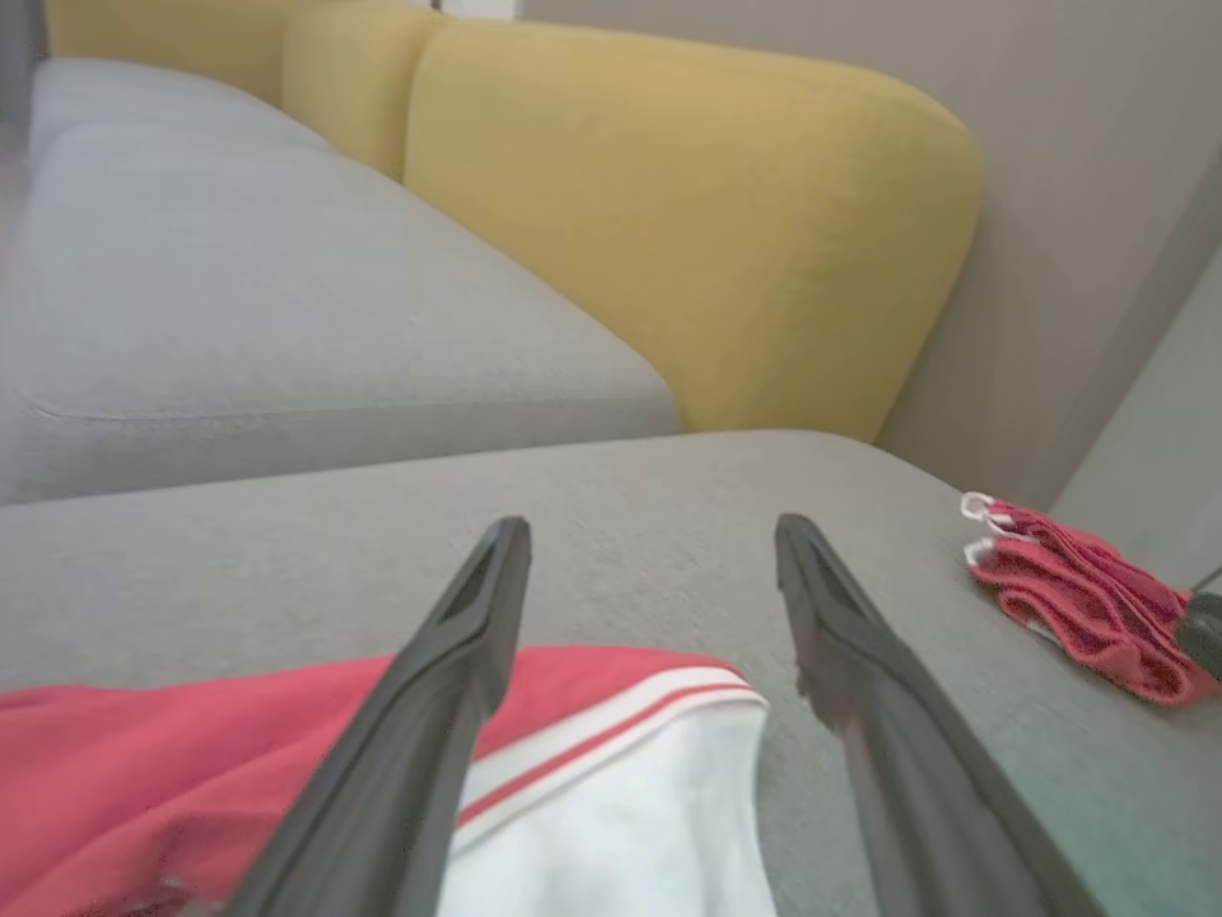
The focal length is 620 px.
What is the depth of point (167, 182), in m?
0.712
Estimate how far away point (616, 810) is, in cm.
17.4
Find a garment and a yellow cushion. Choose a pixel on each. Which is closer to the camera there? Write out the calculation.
Garment: pixel (1081, 596), depth ≈ 33.0 cm
Yellow cushion: pixel (730, 189), depth ≈ 66.7 cm
Comparison: 33.0 < 66.7
Closer: garment
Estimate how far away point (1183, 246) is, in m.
0.621
